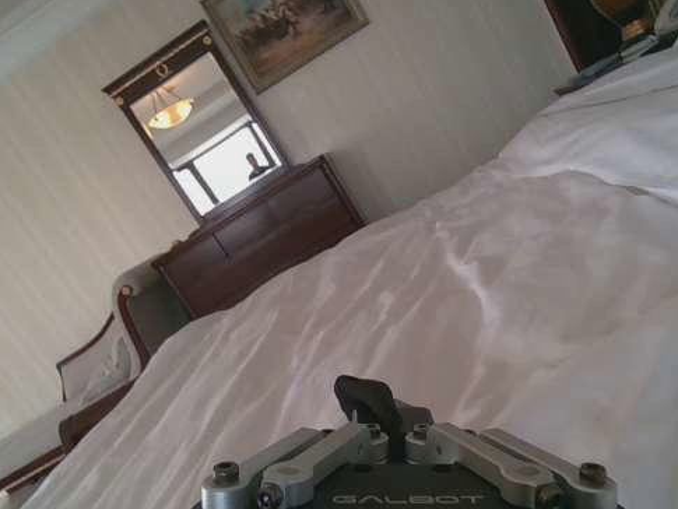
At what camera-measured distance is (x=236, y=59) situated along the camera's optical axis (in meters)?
3.34

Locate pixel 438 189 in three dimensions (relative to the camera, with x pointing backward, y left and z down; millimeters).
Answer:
(-3435, -623, -403)

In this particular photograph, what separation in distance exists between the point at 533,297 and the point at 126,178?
3.36 m

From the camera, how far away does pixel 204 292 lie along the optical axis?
123.45 inches

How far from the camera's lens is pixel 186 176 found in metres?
3.46

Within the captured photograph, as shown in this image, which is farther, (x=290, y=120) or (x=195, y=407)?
(x=290, y=120)

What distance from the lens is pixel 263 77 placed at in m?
3.35

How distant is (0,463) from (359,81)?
309.8 cm

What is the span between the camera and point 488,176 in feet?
4.41

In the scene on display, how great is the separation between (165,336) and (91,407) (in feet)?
4.65

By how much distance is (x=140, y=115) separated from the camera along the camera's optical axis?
3.39m

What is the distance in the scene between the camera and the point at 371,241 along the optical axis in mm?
1371

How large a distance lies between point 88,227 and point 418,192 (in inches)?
82.98

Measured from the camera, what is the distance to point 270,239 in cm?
306.1

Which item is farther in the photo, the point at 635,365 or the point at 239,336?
the point at 239,336

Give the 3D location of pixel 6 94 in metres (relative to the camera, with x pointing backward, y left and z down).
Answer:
(-3.428, 1.997, -0.959)

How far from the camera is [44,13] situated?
10.856ft

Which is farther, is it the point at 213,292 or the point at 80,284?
the point at 80,284

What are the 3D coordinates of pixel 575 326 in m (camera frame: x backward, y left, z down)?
(-0.455, -0.202, 0.062)

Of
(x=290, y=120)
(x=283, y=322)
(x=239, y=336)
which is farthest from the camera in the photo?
(x=290, y=120)

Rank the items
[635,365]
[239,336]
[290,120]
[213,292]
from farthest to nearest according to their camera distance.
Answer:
[290,120] → [213,292] → [239,336] → [635,365]

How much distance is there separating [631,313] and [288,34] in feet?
10.55

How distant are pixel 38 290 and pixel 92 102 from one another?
1273 mm
